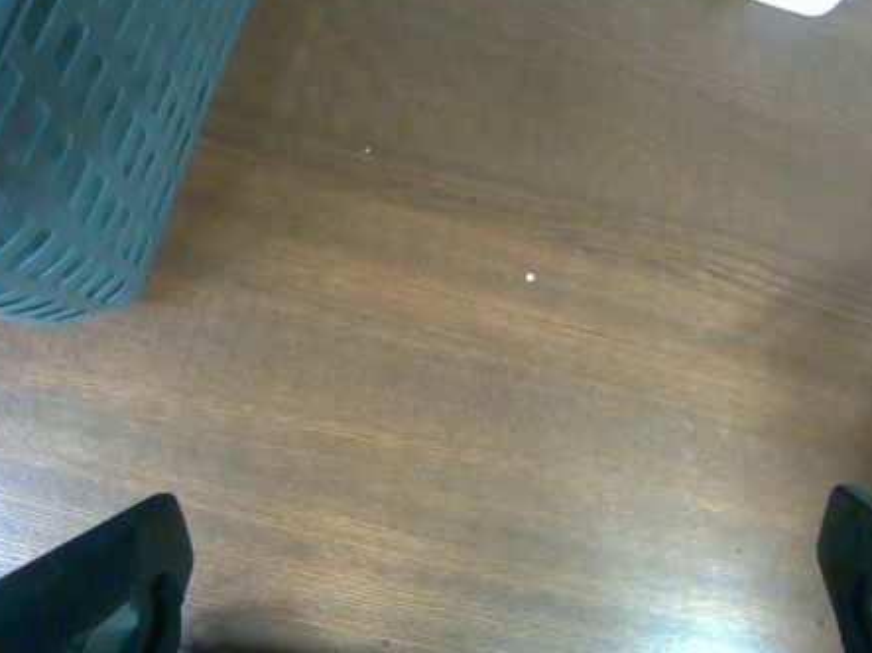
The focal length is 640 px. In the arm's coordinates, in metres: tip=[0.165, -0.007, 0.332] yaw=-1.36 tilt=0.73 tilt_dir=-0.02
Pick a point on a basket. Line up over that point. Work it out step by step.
Basket: pixel (50, 71)
Where the gripper would land: (400, 476)
Gap right in the image ~ -0.148 m
Gap up in the image ~ 0.149 m
Image right, in the arm's axes = (cos(yaw), sin(yaw)) = (cos(-1.36), sin(-1.36)) = (0.209, -0.978)
Image up, in the arm's axes = (-sin(yaw), cos(yaw)) = (0.978, 0.209)
Move = gap right * image right + gap up * image up = -0.148 * (0.209, -0.978) + 0.149 * (0.978, 0.209) = (0.115, 0.176) m
Goal = tip + move = (0.165, -0.007) + (0.115, 0.176) = (0.280, 0.169) m
Length of the move = sqrt(0.115**2 + 0.176**2) = 0.210 m
Lined up before moving (within 0.02 m)? 0.210 >= 0.02, so no
